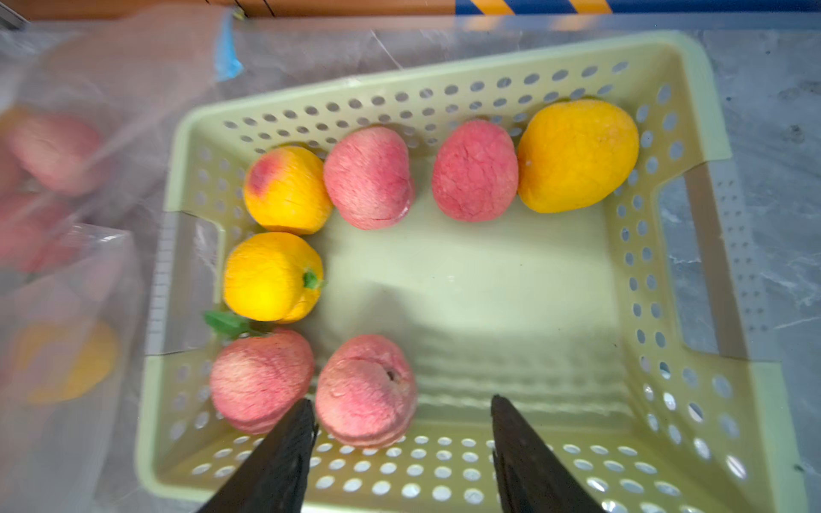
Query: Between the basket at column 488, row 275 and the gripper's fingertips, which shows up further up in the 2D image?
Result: The basket at column 488, row 275.
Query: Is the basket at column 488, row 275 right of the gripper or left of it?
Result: Right.
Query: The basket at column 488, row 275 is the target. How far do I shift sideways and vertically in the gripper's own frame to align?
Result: 6.2 centimetres right, then 2.1 centimetres down.
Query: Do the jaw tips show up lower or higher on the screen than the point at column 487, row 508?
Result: Higher.
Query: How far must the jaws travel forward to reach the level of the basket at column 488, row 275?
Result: Approx. 11.9 centimetres.
